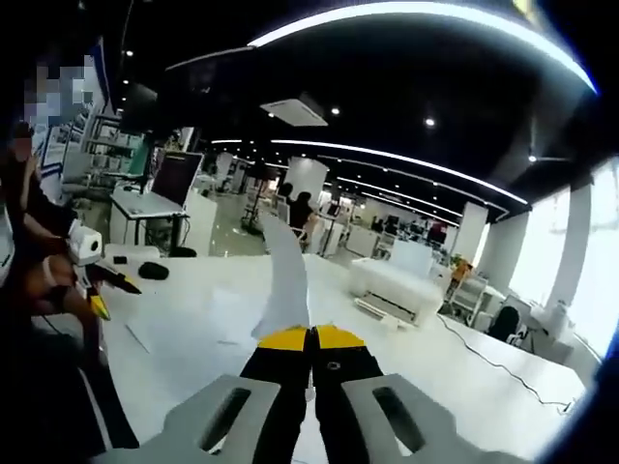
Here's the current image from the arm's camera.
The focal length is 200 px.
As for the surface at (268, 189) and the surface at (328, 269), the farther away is the surface at (268, 189).
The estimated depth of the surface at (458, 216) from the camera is 4.60 m.
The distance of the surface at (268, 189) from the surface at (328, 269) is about 4.16 m.
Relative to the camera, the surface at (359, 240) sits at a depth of 5.63 m.
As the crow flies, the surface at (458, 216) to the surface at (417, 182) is 1.58 m.
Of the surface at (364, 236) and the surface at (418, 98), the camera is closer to the surface at (418, 98).
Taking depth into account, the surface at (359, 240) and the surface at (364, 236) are 0.18 m apart.
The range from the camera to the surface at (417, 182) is 4.91 m.
